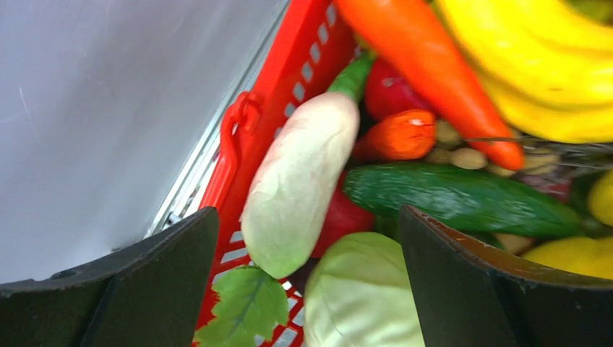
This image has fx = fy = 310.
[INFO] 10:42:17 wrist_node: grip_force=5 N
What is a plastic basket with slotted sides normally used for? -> It is normally used for holding, storing or carrying things such as produce.
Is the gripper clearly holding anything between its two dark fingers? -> No, its fingers are apart and nothing is clearly held between them.
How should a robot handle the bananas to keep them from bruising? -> Grip gently and avoid squeezing.
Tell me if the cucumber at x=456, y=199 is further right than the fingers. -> yes
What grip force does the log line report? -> The log line reports a grip force of 5 N.
